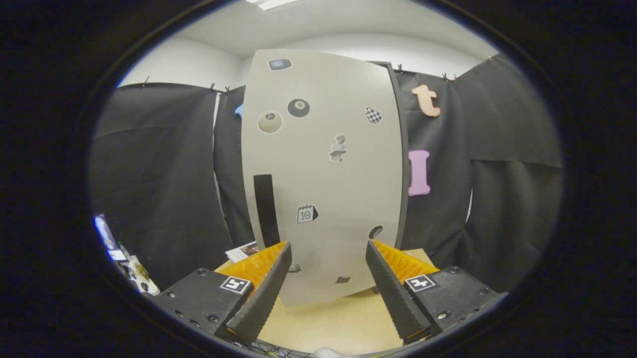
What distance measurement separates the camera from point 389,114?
1.166 ft

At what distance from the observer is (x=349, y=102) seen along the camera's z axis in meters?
0.310

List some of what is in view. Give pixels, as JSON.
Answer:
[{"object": "table", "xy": [328, 323]}, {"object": "dark vertical handle", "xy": [265, 209]}, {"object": "shoe cabinet door", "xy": [323, 174]}]

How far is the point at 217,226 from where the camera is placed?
0.991 metres

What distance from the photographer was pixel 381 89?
1.115 feet

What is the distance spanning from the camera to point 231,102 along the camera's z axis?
101.0 centimetres

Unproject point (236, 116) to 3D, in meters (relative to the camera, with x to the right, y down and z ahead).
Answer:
(-0.670, -0.569, 1.004)

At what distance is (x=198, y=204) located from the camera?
88.2 cm

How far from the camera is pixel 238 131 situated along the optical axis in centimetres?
100.3

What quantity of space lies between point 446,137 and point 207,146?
1707 mm

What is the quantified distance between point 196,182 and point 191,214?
0.274m

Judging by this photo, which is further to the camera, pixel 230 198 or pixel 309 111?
pixel 230 198

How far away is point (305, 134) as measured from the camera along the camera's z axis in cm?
28.3

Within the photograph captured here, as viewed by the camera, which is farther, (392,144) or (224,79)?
(224,79)

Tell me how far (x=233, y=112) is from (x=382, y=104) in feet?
3.781

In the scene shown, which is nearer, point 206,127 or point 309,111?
point 309,111

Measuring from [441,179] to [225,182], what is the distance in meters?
1.504

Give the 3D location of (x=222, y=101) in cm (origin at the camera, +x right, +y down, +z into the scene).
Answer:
(-87.0, -78.4, 101.1)
